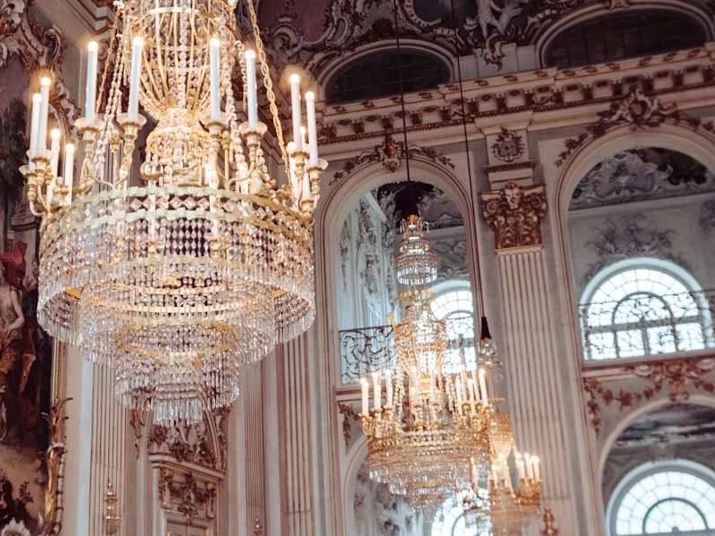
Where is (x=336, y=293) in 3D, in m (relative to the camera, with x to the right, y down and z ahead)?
(-0.26, 0.33, 12.93)

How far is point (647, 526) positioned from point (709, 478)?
140 cm

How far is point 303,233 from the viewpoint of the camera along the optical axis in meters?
5.11

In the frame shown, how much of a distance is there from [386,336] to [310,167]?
7867mm

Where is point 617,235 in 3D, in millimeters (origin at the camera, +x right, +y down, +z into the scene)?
(4775, -593, 18811)

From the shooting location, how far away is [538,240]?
1211 centimetres

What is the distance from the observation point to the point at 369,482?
14896mm

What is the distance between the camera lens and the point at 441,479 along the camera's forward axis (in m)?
8.56

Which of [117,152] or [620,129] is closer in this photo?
[117,152]

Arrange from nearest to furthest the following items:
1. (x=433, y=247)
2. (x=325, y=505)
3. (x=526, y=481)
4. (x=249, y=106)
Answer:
(x=249, y=106), (x=526, y=481), (x=325, y=505), (x=433, y=247)

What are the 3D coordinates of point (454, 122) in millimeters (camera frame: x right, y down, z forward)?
(1222, -1828, 12770)

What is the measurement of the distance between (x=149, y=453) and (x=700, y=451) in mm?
12292

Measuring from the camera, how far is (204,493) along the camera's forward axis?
10.2 meters

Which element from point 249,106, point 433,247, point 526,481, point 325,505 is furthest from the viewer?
point 433,247

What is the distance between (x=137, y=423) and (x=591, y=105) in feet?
22.5

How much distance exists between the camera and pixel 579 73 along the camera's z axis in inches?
483

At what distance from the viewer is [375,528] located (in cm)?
1509

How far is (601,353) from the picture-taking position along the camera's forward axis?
41.5 feet

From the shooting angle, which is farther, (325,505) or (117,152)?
(325,505)

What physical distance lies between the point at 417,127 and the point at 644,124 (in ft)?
9.08

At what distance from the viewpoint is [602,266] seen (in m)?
18.8

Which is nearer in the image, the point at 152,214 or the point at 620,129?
the point at 152,214

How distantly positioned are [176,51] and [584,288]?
14456 millimetres
